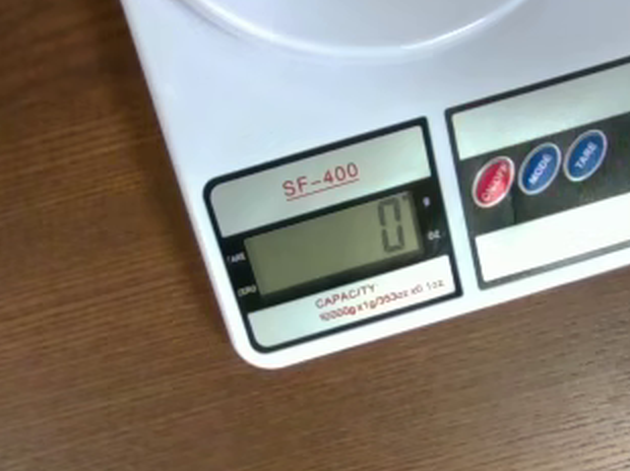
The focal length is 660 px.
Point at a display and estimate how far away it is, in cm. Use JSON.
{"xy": [364, 234], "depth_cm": 19.9}
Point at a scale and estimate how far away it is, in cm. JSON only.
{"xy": [427, 118], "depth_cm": 19.1}
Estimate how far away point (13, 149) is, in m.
0.207
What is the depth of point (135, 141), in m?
0.209
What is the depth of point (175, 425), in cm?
22.8
